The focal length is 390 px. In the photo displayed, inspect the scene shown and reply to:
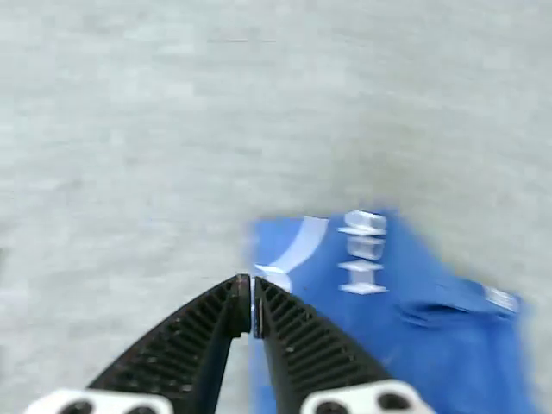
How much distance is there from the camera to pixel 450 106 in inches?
10.82

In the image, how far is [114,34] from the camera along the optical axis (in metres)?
0.255

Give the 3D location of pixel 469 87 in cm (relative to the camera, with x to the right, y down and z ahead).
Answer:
(14.3, -8.2, 27.8)

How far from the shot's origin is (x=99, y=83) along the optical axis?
0.822 feet

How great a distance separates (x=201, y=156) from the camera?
252 millimetres

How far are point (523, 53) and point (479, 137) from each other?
7.5cm

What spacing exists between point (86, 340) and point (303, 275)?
0.135 meters

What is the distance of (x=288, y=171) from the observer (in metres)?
0.258

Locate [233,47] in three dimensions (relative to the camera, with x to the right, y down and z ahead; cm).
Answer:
(-2.3, -10.5, 26.3)

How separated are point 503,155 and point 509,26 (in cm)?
9.8

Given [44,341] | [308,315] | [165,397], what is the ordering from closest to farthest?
[165,397]
[308,315]
[44,341]

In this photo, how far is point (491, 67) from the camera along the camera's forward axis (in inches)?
11.08

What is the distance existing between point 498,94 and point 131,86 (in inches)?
9.94

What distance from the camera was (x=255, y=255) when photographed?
0.821ft

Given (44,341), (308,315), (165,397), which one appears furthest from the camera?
(44,341)

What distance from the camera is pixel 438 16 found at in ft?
0.924

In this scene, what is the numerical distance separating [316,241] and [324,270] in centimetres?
1.8

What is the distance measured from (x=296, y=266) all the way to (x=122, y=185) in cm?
11.9

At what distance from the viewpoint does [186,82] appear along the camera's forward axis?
0.257 meters

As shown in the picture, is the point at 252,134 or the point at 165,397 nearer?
the point at 165,397

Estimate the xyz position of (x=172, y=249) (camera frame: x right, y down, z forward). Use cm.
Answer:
(-5.9, 2.9, 24.5)

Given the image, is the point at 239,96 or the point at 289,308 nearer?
the point at 289,308
